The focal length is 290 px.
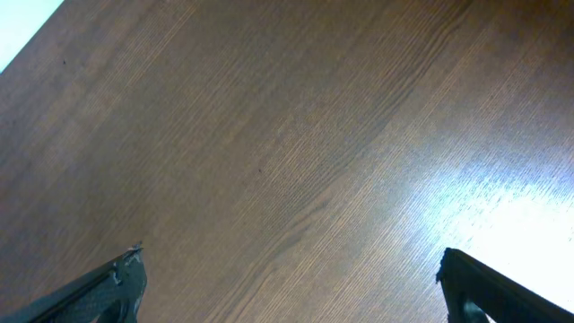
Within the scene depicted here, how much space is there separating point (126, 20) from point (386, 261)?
436 mm

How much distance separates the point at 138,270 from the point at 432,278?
328mm

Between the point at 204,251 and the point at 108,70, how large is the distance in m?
0.256

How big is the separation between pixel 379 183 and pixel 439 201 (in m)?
0.071

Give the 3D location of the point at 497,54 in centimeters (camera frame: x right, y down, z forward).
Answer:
(25.7, -12.8, 34.7)

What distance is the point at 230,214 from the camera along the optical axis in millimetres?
339

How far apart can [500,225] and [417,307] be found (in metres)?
0.132

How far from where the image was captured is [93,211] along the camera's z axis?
13.63 inches

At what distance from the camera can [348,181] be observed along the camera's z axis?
1.109 ft

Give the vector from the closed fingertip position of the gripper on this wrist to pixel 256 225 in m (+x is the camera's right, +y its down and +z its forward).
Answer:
(-0.033, 0.041, 0.242)

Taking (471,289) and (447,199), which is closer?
(471,289)

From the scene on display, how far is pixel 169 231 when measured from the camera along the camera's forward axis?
340 mm

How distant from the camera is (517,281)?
1.047 feet

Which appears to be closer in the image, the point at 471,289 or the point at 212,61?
the point at 471,289

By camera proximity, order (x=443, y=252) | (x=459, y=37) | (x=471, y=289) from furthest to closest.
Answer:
(x=459, y=37)
(x=443, y=252)
(x=471, y=289)

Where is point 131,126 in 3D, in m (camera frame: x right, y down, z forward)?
(-0.188, -0.042, 0.356)

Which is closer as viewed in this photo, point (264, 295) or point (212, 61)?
point (264, 295)

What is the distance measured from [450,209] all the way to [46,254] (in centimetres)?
47.7

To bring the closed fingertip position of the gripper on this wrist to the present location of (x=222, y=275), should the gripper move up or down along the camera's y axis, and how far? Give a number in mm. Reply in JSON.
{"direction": "down", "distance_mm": 97}

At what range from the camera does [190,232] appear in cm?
33.9

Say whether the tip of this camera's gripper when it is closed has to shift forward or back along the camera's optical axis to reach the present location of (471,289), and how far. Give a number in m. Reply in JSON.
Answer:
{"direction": "back", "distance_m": 0.018}

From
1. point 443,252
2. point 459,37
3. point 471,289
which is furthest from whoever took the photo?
point 459,37

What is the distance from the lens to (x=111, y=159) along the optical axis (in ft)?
1.156

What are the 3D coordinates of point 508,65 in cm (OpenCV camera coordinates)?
(26.8, -11.3, 34.5)

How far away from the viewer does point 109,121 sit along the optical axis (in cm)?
35.7

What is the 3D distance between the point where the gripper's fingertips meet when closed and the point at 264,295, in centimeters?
26.3

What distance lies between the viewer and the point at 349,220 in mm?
333
